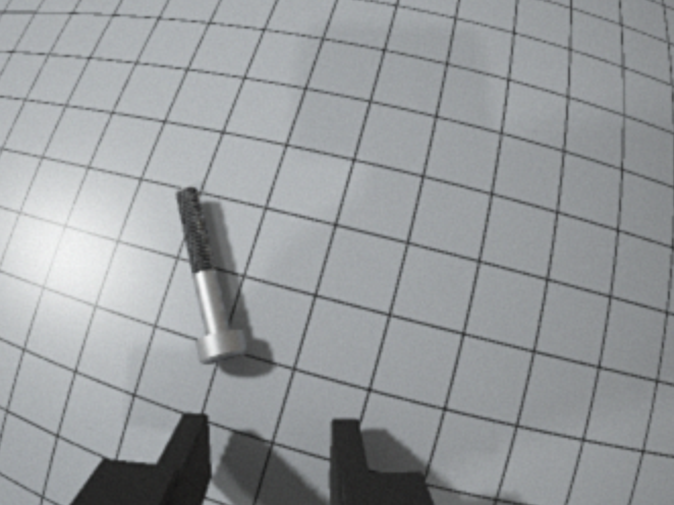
Q1. What is the true 3D distance from the bolt at x=206, y=286 to the spot at x=666, y=170?
A1. about 17.1 centimeters

Q2. What depth does the camera see the bolt at x=206, y=286 at?
A2. about 15.4 centimeters

Q3. Give me the depth of the spot at x=180, y=143.
A3. about 18.0 centimeters

Q4. I'd like to know which is nearer the camera: the spot at x=483, y=385 or the spot at x=503, y=62.
A4. the spot at x=483, y=385

Q5. Distance of the spot at x=573, y=304 from the lens?
A5. about 16.0 centimeters

Q6. Tell me the distance between the camera and the spot at x=666, y=170.
A6. about 17.1 centimeters

